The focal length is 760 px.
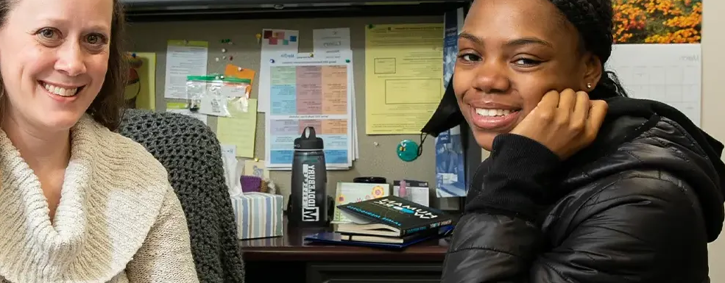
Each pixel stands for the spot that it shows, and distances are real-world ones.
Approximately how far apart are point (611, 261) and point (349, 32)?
1.42m

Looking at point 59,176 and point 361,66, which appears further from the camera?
point 361,66

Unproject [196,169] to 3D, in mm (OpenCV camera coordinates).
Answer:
(-324, 55, 1520)

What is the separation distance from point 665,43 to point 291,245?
1189 millimetres

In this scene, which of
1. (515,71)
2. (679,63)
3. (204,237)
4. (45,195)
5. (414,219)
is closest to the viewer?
(515,71)

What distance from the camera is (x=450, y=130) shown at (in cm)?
205

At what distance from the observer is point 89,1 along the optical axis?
118 cm

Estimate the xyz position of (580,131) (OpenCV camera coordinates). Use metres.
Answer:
(0.28, -0.01, 0.95)

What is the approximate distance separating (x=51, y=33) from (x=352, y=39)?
1.09 metres

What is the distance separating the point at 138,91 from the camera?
2.21m

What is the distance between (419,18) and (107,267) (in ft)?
3.89

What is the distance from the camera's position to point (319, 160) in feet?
6.62

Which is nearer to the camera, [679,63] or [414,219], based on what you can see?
[414,219]

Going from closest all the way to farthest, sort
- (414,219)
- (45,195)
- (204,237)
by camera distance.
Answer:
(45,195) < (204,237) < (414,219)

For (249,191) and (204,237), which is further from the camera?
(249,191)

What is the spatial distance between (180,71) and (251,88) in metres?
0.21

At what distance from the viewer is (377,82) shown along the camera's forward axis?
2148mm

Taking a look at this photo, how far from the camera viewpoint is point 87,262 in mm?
1207

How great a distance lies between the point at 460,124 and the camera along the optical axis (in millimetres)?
2002

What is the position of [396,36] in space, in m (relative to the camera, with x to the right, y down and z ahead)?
(0.10, -0.30, 2.13)

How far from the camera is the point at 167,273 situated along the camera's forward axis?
1.30 m

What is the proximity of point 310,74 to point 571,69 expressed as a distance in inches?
49.0

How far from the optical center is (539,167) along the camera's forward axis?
937 mm
